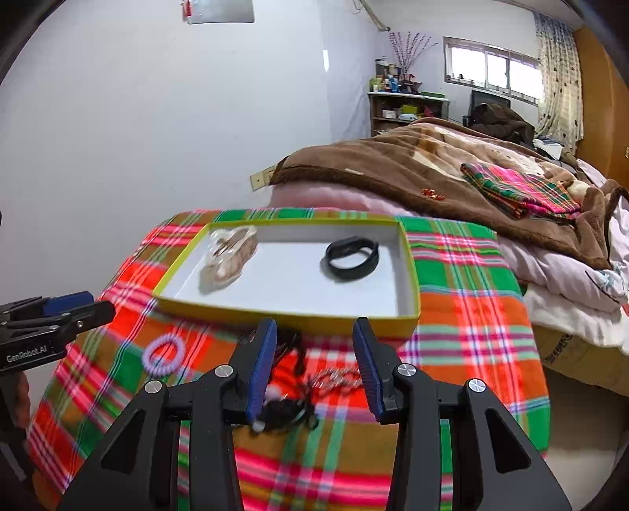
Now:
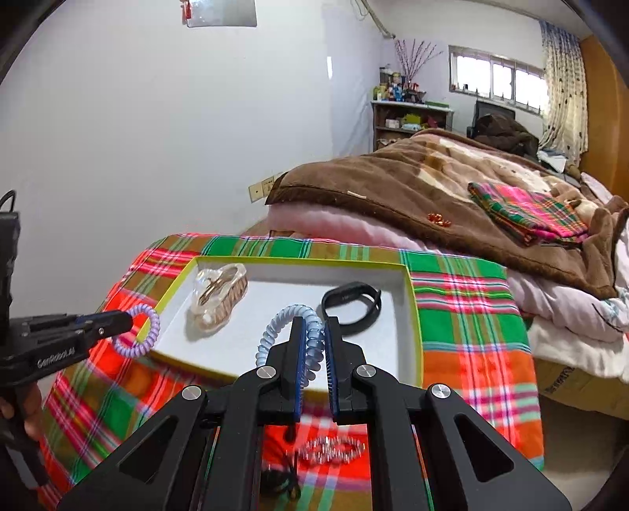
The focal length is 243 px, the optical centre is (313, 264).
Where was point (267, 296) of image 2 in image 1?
[275, 253]
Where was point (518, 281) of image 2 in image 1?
[510, 248]
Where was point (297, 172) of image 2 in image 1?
[297, 155]
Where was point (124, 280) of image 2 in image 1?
[136, 254]
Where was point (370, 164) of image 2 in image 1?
[367, 147]
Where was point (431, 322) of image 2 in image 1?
[426, 270]
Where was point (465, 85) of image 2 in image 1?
[460, 75]
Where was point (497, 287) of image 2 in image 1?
[488, 246]
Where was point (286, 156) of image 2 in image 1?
[286, 146]
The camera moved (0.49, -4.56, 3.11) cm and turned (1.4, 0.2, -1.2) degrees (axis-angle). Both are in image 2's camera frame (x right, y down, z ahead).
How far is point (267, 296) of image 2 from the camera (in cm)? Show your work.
Match in image 1: (275, 253)
Lens distortion: small
Without the rotation = (275, 253) rotated by (-1.4, -0.2, 1.2) degrees = (274, 258)
Parallax in y = 258 - 296 = -38 px
Pixels from centre = 258 - 264 = -6 px
Depth = (focal length * move down - pixels from centre * move ahead) / parallax = (243 * (-4.56) - (-6) * 3.11) / (-38) = (-1108.08 - (-18.66)) / (-38) = -1089.42 / (-38) = 28.7 cm
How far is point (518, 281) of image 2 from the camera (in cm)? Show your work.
Match in image 1: (510, 248)
Lens distortion: too large to triangulate
Depth: about 32.7 cm
